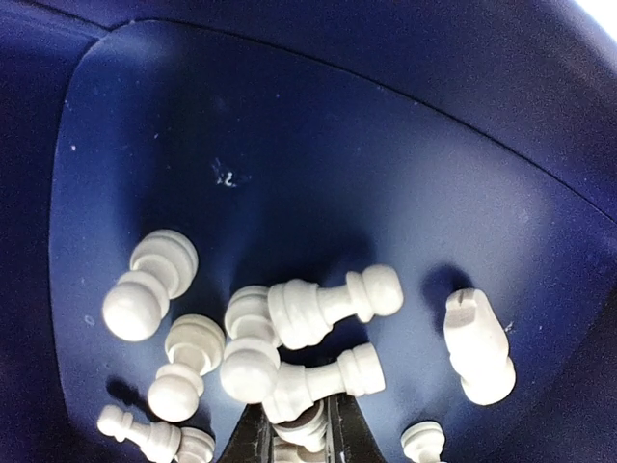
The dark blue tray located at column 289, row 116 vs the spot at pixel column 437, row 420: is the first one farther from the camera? no
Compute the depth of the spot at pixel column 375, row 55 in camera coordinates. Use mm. roughly 63mm
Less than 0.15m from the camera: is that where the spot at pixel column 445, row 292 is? yes
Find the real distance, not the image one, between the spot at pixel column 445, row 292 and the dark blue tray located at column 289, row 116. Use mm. roughly 59mm
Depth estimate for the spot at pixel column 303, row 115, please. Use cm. roughly 6.7cm
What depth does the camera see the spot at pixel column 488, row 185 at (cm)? roughly 7.3cm
